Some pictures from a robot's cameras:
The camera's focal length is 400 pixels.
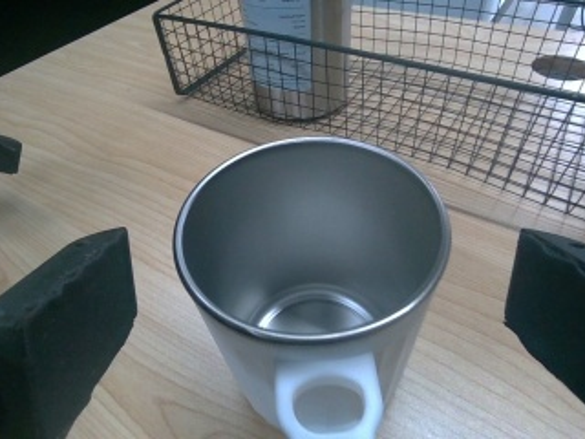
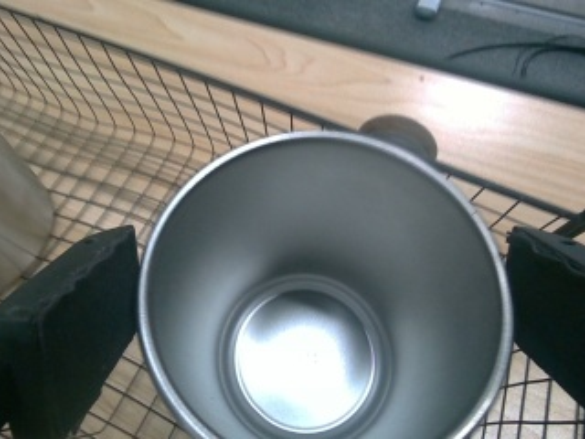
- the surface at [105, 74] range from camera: 0.271 metres.
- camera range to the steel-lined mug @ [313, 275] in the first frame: 0.200 metres.
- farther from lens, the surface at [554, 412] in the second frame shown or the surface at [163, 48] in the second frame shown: The surface at [163, 48] in the second frame shown.
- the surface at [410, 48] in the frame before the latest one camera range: 0.422 metres.
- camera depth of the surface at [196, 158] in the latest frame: 0.238 metres.
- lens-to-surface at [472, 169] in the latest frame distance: 0.237 metres.
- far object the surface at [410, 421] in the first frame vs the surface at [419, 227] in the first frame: The surface at [410, 421] in the first frame.
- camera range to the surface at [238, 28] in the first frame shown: 0.298 metres.
